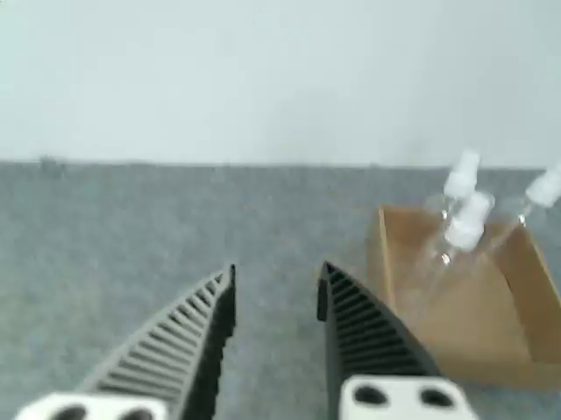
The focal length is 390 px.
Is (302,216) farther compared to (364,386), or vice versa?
(302,216)

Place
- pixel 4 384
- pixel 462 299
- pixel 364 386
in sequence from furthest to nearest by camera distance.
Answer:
pixel 462 299, pixel 4 384, pixel 364 386

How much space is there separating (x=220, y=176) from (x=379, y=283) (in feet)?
0.802

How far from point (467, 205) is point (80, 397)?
0.302 metres

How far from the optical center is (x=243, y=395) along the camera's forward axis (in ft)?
0.966

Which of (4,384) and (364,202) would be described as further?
(364,202)

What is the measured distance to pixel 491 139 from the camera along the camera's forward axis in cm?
57.9

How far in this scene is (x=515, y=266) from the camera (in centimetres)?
42.0

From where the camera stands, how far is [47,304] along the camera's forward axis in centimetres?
35.2

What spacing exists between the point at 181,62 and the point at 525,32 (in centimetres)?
39.9

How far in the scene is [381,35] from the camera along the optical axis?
0.452 metres

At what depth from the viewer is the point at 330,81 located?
1.605 ft

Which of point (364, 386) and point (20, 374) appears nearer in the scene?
point (364, 386)

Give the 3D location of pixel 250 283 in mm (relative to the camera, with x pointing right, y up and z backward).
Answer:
(-29, -70, -393)

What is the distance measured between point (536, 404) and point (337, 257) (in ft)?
0.695

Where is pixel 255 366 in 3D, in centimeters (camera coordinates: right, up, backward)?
(-1.8, -11.9, -30.9)

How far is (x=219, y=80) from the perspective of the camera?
0.473 m

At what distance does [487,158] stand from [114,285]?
54.8cm

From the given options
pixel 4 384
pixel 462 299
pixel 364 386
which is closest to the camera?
pixel 364 386

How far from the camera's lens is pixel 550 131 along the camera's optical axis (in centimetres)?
58.2

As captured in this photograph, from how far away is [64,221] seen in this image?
1.387 feet

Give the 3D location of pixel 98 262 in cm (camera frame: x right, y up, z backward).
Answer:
(-17.8, -4.8, -39.3)

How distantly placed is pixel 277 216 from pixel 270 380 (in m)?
0.207
